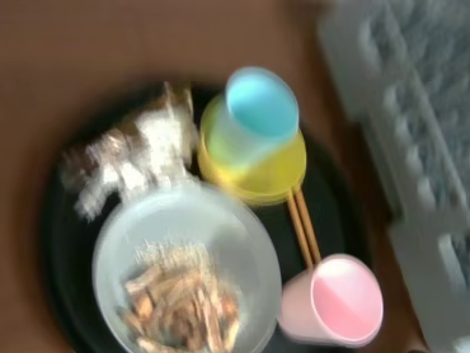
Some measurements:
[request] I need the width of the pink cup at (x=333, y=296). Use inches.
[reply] 3.6 inches.
